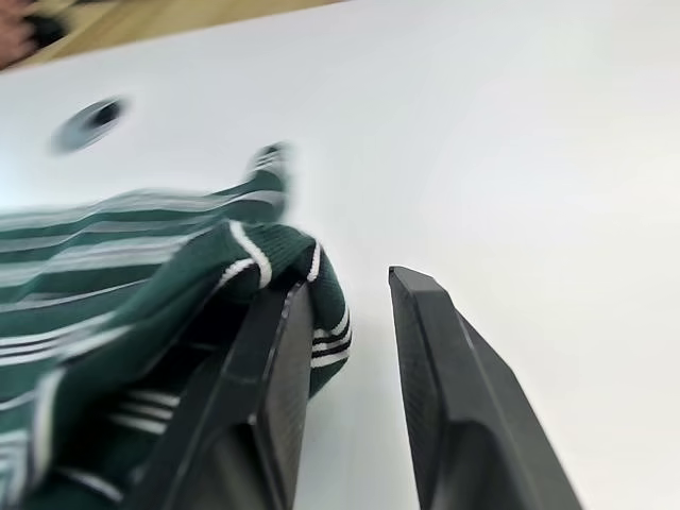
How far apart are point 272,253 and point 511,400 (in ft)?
0.187

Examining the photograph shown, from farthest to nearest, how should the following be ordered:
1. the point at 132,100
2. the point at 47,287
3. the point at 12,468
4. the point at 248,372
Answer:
the point at 132,100 > the point at 47,287 > the point at 12,468 > the point at 248,372

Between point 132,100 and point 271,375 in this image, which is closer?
point 271,375

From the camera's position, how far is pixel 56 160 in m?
0.254

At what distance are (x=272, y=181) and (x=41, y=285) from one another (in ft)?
0.410

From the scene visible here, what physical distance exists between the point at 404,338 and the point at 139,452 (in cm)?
8.5

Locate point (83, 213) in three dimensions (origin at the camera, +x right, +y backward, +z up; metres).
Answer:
(-0.159, -0.199, 0.037)

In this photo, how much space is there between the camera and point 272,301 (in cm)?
6.9

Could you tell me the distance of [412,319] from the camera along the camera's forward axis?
6.9cm

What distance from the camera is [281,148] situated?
0.198m

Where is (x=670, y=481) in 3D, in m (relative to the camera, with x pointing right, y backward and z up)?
(0.093, -0.087, -0.059)

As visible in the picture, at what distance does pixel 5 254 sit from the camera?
187 mm

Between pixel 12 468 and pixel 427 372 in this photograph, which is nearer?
pixel 427 372

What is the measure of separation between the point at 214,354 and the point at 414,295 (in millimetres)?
44

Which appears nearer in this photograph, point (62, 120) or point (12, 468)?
point (12, 468)

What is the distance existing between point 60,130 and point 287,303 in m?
0.345

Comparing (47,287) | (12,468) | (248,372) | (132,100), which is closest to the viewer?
(248,372)

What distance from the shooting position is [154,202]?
0.187m

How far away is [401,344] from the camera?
0.077 metres

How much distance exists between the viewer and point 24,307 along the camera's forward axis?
6.13 inches

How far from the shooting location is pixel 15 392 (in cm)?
13.6

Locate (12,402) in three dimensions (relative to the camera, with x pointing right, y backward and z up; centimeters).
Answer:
(-13.9, -13.3, -5.5)
